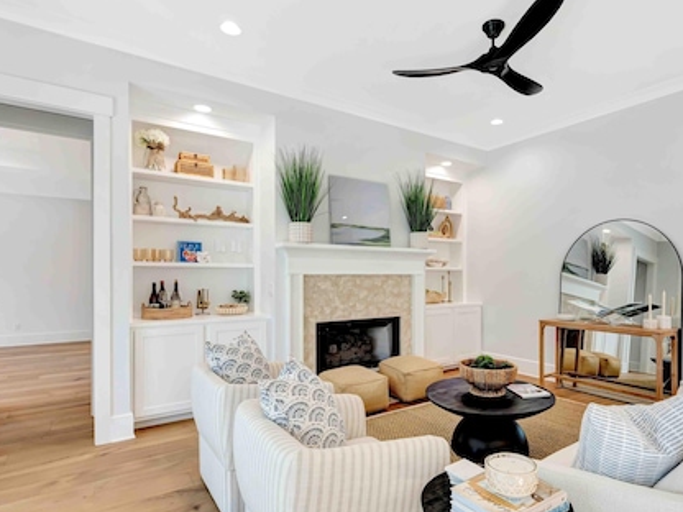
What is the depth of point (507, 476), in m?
1.173
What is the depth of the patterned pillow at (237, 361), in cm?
235.5
